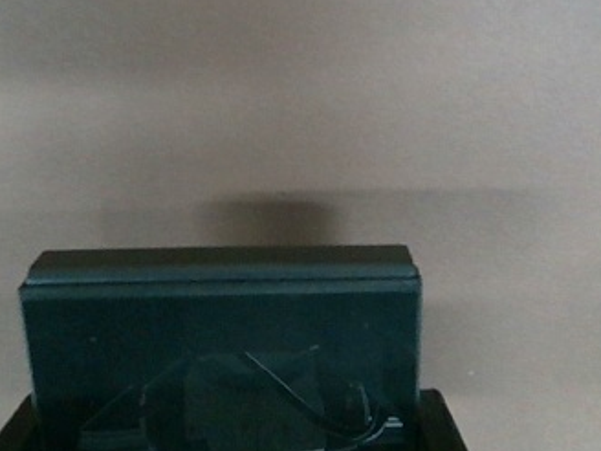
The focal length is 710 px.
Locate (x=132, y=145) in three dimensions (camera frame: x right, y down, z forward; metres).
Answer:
(-0.039, -0.019, 0.165)

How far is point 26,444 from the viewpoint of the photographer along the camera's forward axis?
0.135 meters

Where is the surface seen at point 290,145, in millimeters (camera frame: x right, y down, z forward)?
(-2, -19, 165)

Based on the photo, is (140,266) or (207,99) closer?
(140,266)

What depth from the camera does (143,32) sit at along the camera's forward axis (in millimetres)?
154

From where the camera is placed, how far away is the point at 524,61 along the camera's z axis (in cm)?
15.6

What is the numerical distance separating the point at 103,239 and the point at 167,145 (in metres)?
0.030

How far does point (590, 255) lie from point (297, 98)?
0.081m

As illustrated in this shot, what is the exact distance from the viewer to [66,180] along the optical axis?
0.168 m

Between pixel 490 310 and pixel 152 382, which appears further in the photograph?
pixel 490 310

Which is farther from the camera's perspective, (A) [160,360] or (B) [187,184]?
(B) [187,184]

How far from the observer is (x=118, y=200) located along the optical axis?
17.0 cm

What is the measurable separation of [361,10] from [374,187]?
0.137 ft

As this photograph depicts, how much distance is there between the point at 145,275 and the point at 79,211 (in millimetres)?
51

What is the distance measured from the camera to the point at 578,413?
194 mm

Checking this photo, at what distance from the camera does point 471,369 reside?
189 mm

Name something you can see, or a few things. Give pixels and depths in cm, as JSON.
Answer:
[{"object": "phone", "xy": [220, 402], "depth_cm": 13.6}]

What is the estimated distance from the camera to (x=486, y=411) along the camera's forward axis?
19.4 cm
